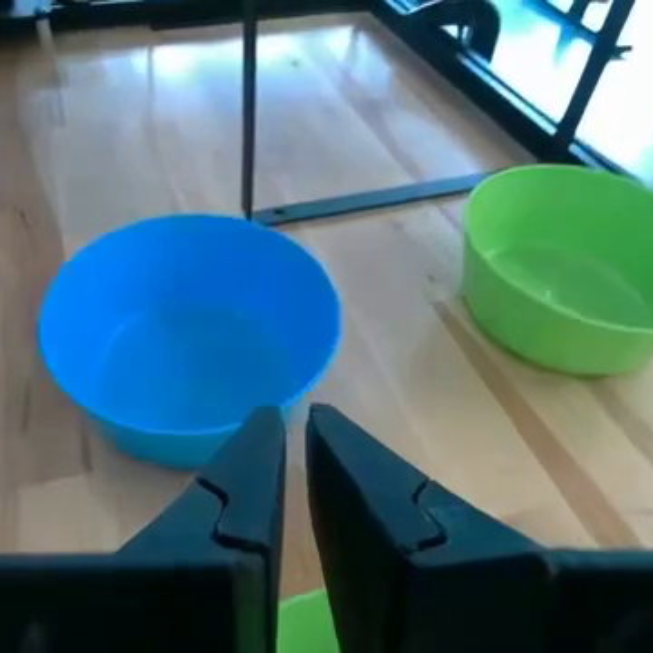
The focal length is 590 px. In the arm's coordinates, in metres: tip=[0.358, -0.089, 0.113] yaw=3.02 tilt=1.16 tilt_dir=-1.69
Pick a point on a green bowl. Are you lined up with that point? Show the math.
Green bowl: pixel (601, 272)
Going straight down, the gripper lands at: (275, 650)
Offset right in the picture ≈ 0.185 m
Offset up in the picture ≈ 0.187 m
Picture right, in the arm's axes = (cos(yaw), sin(yaw)) = (cos(3.02), sin(3.02)) = (-0.993, 0.121)
Picture up, in the arm's axes = (-sin(yaw), cos(yaw)) = (-0.121, -0.993)
Move = offset right × picture right + offset up × picture up = 0.185 × (-0.993, 0.121) + 0.187 × (-0.121, -0.993) = (-0.206, -0.163) m
Target = tip + move = (0.358, -0.089) + (-0.206, -0.163) = (0.152, -0.252) m
Distance to move = √((-0.206)² + (-0.163)²) = 0.263 m
Lined up (within 0.02 m)? 0.263 ≥ 0.02, so no
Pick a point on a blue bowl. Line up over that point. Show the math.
Blue bowl: pixel (189, 316)
Going straight down, the gripper lands at: (275, 650)
Offset right in the picture ≈ -0.037 m
Offset up in the picture ≈ 0.149 m
Picture right, in the arm's axes = (cos(yaw), sin(yaw)) = (cos(3.02), sin(3.02)) = (-0.993, 0.121)
Picture up, in the arm's axes = (-sin(yaw), cos(yaw)) = (-0.121, -0.993)
Move = offset right × picture right + offset up × picture up = -0.037 × (-0.993, 0.121) + 0.149 × (-0.121, -0.993) = (0.019, -0.152) m
Target = tip + move = (0.358, -0.089) + (0.019, -0.152) = (0.377, -0.241) m
Distance to move = √(0.019² + (-0.152)²) = 0.153 m
Lined up already (within 0.02 m)? 0.153 ≥ 0.02, so no
